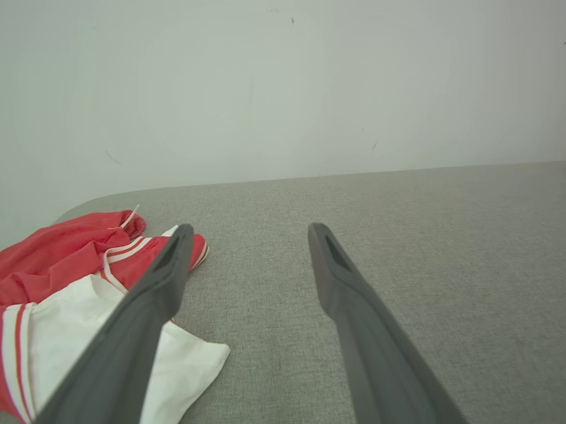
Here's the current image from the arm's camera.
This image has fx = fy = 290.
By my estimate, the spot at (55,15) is 48 cm from the camera.
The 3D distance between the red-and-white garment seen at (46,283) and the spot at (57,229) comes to 11 cm.
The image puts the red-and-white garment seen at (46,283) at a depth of 19 cm.
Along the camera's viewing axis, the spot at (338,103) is 62 cm out.
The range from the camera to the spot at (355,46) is 58 cm.
